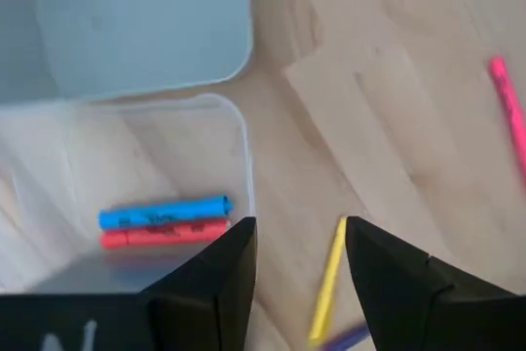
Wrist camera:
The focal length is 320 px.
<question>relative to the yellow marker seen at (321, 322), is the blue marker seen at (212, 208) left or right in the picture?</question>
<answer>left</answer>
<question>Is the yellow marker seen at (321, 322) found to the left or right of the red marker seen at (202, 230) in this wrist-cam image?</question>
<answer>right</answer>
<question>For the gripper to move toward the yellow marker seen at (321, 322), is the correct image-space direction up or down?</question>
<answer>down</answer>
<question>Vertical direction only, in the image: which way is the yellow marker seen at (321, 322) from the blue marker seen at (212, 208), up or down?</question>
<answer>down</answer>
